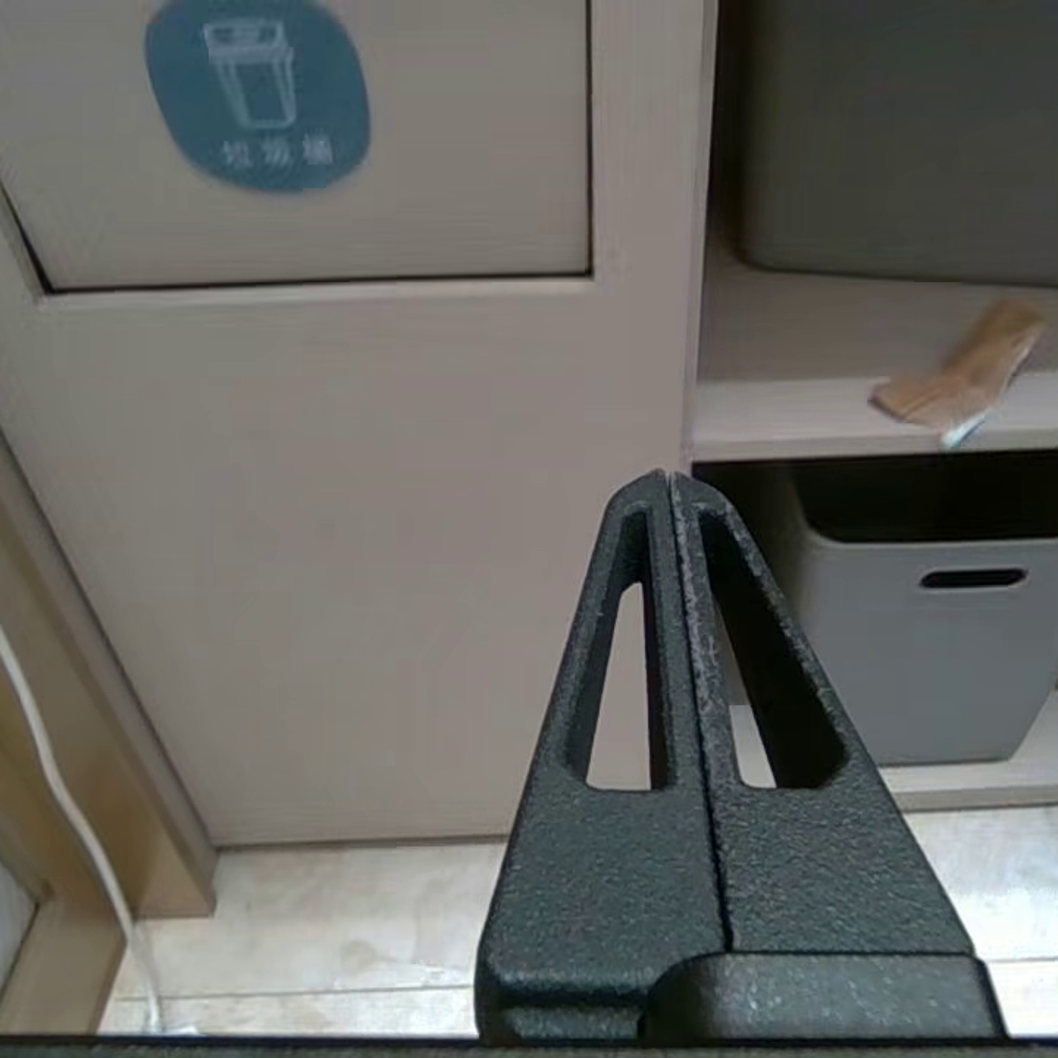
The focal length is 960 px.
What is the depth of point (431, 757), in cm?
80.2
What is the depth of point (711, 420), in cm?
59.5
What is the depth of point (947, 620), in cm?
71.9
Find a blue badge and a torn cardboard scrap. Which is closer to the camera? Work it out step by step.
Blue badge: pixel (254, 71), depth ≈ 43.5 cm
Torn cardboard scrap: pixel (941, 401), depth ≈ 60.4 cm
Compare the depths: 43.5 < 60.4
Closer to the camera: blue badge
